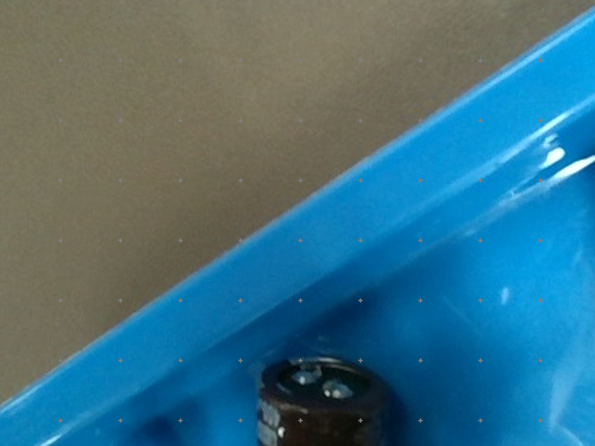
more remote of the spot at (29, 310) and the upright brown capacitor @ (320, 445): The spot at (29, 310).
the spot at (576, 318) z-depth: 14 centimeters.
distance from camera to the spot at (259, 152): 15 centimeters.
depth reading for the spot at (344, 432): 12 centimeters.
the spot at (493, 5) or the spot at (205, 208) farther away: The spot at (205, 208).
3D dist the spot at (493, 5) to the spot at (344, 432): 10 centimeters.
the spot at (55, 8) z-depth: 16 centimeters.
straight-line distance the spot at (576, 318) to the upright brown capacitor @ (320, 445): 7 centimeters.
